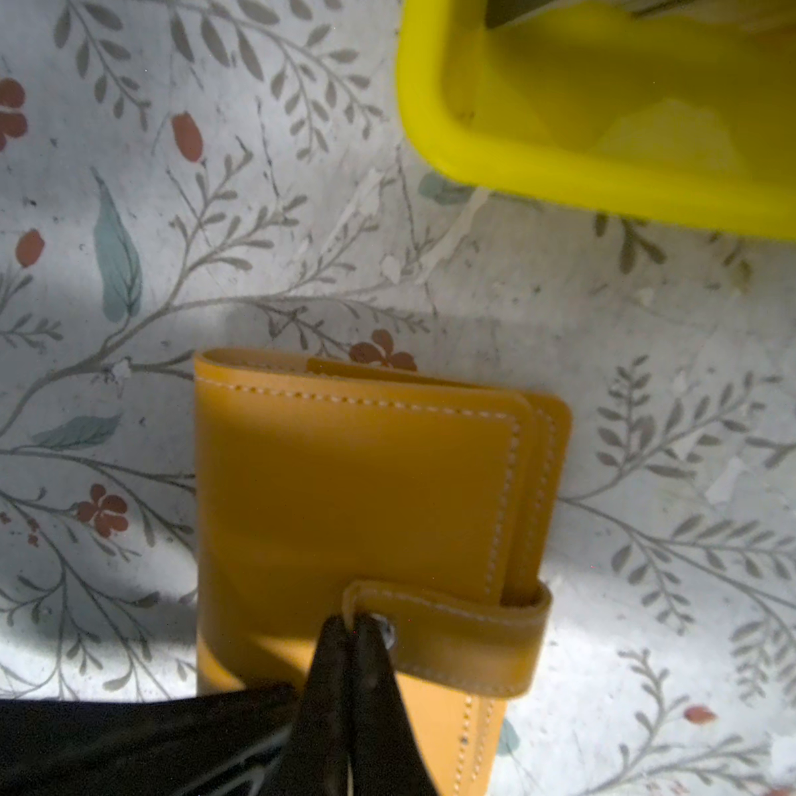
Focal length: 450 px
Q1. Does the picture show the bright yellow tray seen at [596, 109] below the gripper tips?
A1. Nope

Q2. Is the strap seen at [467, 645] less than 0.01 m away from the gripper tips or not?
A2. Nope

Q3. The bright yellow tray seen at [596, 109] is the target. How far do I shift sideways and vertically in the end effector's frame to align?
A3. 4.6 cm right / 9.4 cm up

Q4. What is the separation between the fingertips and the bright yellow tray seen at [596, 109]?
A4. Roughly 11.0 cm

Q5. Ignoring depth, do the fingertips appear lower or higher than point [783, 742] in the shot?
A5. Higher

